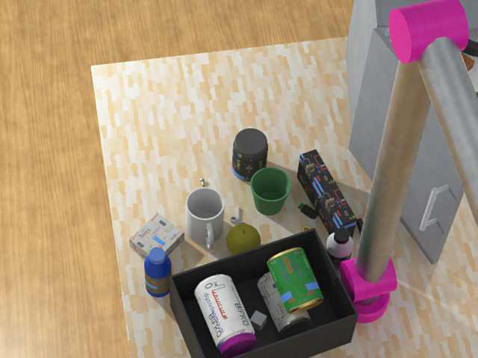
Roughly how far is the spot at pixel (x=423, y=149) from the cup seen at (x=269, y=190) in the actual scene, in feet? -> 1.3
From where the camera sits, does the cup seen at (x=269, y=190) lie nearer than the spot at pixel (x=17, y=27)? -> Yes.
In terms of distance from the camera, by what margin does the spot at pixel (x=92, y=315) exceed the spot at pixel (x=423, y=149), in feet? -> 3.2
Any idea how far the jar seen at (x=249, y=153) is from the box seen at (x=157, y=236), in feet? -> 0.8
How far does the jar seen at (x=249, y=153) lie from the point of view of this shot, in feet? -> 7.5
